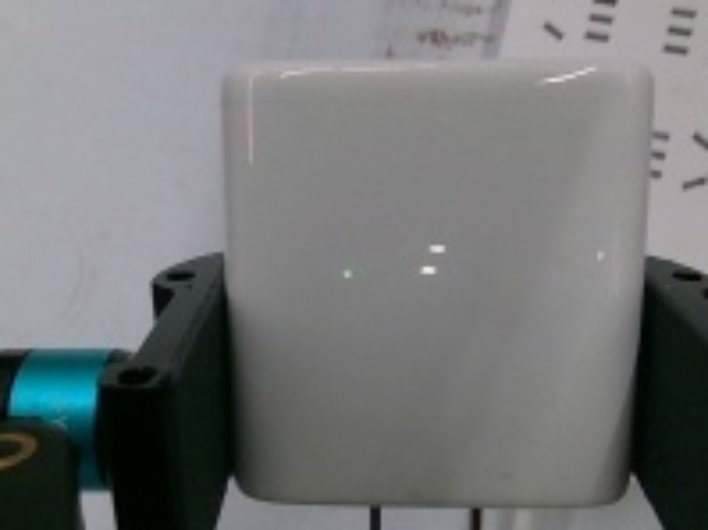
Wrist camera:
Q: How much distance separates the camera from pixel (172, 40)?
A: 12.5 inches.
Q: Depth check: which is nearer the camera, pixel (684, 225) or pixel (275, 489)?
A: Pixel (275, 489).
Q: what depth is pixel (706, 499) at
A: 3.0 inches.
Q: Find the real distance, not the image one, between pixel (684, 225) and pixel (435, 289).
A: 7.1 inches.
